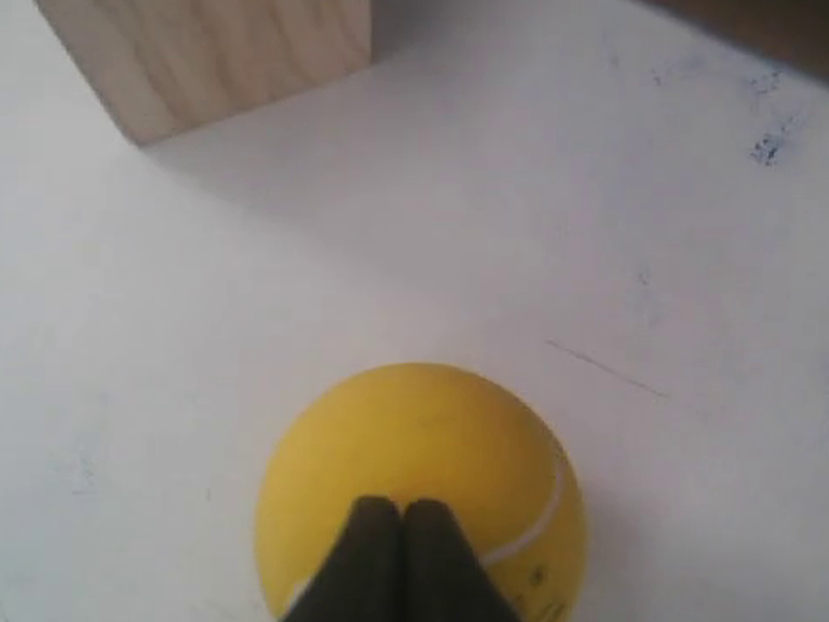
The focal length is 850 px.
Distance and direction, both horizontal and vertical, from the gripper's aim to the pale wooden cube, in centimeters? Return JSON. Use signs: + is right and up.
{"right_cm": -4.2, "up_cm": 6.8}
how far do the fingers have to go forward to get to the pale wooden cube
(Unit: centimeters) Return JSON.
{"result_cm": 7.8}
